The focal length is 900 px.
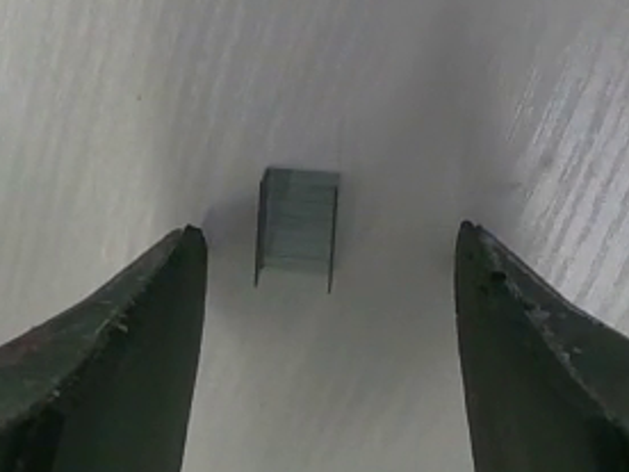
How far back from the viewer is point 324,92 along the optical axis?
140 mm

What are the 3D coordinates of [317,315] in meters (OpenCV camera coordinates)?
(0.001, 0.013, 0.155)

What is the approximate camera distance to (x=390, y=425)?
16.2cm

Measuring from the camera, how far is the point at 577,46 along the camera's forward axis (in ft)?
0.442

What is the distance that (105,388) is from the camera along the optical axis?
8.9cm

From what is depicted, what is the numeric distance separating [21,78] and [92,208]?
24 millimetres

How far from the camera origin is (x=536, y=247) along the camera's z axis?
14.8 cm

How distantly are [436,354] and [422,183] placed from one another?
0.102 feet

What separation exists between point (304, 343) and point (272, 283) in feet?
0.040

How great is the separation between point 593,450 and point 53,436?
4.3cm

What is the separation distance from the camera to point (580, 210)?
145 mm

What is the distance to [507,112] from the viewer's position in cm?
13.9

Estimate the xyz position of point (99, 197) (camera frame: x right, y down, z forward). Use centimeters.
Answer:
(-3.6, -0.7, 15.0)

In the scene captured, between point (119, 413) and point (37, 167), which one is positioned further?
point (37, 167)

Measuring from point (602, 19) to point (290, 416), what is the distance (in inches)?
3.40

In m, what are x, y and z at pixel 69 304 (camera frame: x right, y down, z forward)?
(-0.042, 0.011, 0.158)

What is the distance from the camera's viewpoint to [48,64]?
0.466 ft

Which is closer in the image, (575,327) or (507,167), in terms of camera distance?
(575,327)

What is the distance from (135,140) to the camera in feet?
0.478

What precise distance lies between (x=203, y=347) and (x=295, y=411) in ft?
0.065
